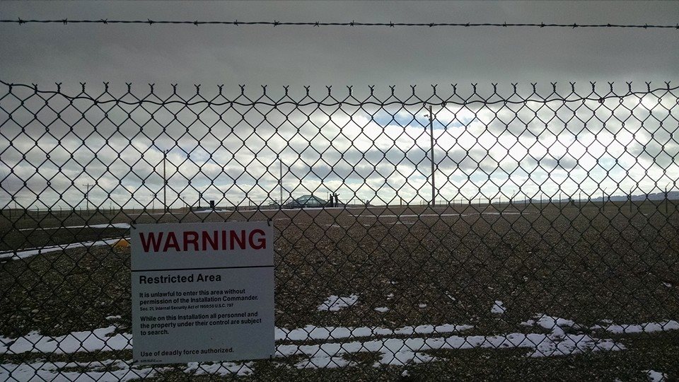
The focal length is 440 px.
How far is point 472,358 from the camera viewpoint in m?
4.06

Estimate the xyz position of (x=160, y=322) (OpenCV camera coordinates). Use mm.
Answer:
(-1177, 861, 2891)

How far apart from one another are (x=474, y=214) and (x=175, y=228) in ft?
72.9

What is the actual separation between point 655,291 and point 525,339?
9.50ft

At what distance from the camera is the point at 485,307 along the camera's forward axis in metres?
5.52

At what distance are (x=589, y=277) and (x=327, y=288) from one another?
3.90 m

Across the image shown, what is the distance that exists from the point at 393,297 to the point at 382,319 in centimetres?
75

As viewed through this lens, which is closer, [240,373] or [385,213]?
[240,373]

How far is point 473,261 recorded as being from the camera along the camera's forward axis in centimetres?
755

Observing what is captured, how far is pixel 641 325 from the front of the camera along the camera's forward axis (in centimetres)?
477

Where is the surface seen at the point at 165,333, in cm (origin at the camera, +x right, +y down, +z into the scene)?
(-114, 94, 290)

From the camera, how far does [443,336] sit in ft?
15.2

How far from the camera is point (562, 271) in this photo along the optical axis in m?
6.95

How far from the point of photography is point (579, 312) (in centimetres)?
527

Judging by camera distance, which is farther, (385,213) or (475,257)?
(385,213)

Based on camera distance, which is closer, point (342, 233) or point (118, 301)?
point (118, 301)

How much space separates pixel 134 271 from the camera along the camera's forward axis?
9.34 feet

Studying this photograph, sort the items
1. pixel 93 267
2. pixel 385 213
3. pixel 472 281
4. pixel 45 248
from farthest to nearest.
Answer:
pixel 385 213 > pixel 45 248 > pixel 93 267 > pixel 472 281

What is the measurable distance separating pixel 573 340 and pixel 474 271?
258cm

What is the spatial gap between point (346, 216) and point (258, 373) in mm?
18740

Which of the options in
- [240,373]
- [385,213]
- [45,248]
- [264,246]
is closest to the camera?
[264,246]

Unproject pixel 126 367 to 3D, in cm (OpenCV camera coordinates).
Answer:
(-194, 161, 402)

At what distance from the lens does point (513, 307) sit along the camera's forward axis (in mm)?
5488
